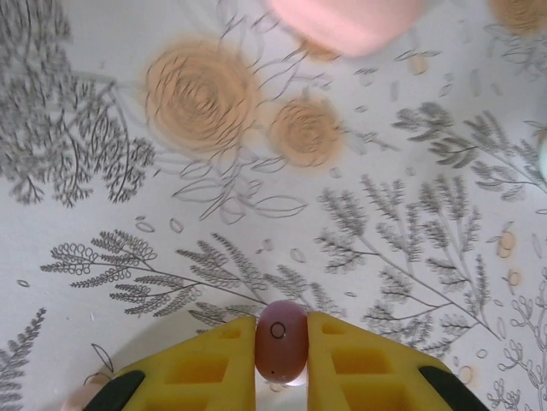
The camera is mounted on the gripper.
### the depth at the floral desk located at 385,214?
5.7 inches.

### How much farther than the pink earbud located at 280,340 is pixel 472,271 from the camera?
3.0 inches.

### Measure how far pixel 249,268 and the floral desk located at 385,214 are from each other.
2.5 inches.

### Which object, pixel 497,166 or pixel 249,268, has more distance to the camera?
Pixel 497,166.

### Which is nearer in depth, pixel 404,113 or pixel 246,354?
Pixel 246,354.

### how far apart pixel 26,243 and the pink earbud located at 280,340
3.3 inches.

### Of pixel 26,243 and pixel 502,339, which lies nearer to the camera?
Pixel 26,243.

### In the actual world, pixel 472,271 is how far from pixel 246,354?
5.4 inches.

